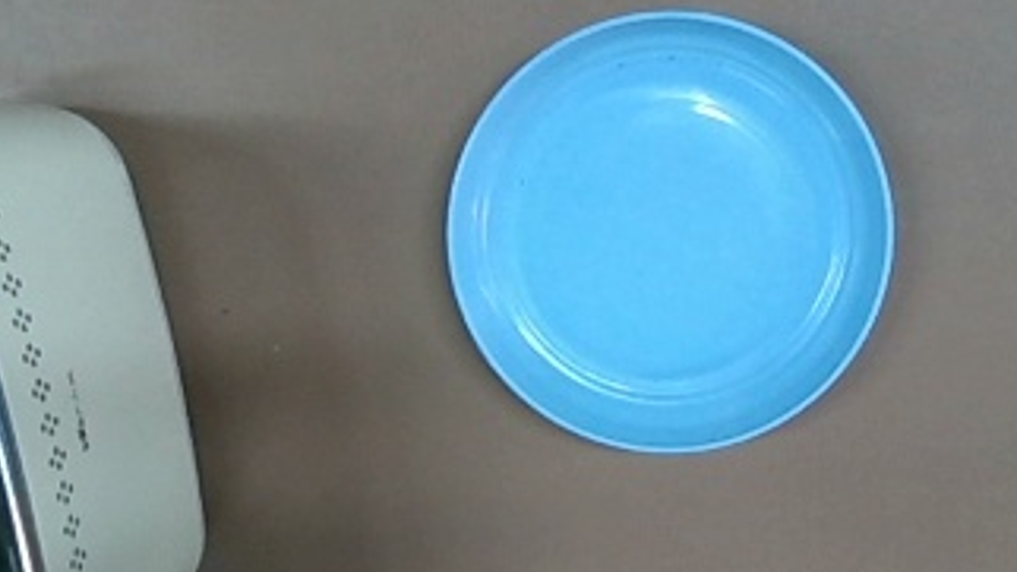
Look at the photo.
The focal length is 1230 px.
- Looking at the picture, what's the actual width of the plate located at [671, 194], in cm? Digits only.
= 20.0
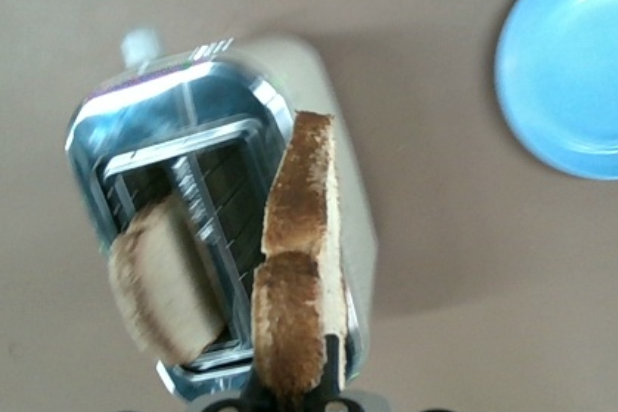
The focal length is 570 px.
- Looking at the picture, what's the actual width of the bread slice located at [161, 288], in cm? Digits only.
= 6.1
